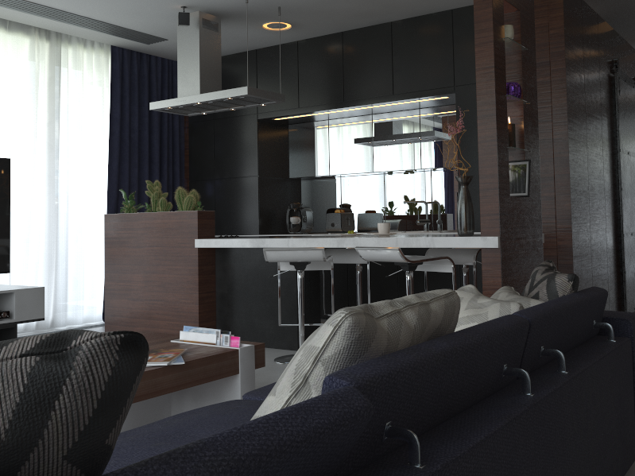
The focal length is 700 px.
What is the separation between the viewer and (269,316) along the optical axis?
4913 mm

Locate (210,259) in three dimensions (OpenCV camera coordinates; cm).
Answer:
(-78, 15, 515)

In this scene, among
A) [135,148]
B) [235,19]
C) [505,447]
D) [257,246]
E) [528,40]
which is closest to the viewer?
[505,447]

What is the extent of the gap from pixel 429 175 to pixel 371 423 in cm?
539

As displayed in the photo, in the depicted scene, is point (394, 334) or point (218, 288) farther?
point (218, 288)

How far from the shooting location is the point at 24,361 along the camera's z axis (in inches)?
25.5

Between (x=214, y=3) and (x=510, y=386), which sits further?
(x=214, y=3)

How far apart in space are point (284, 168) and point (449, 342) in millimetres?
5737

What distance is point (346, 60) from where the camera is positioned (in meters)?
6.08

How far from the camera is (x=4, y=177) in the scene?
14.2 ft

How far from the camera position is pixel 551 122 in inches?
194

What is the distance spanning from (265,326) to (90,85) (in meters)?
3.00

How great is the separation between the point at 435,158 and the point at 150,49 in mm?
2901

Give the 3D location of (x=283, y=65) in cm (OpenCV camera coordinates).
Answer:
(-32, -161, 649)

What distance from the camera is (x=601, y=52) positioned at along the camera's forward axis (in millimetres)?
5723

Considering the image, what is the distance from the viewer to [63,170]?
6.18 meters

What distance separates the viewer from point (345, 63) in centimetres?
609

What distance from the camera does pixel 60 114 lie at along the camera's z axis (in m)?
6.18

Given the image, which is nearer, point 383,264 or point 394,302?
point 394,302

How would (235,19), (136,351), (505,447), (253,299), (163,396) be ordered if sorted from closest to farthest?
(136,351)
(505,447)
(163,396)
(253,299)
(235,19)

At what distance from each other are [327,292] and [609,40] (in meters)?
3.32

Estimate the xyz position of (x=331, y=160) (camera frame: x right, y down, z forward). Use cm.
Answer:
(14, -75, 678)

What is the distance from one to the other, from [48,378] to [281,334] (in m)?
4.24
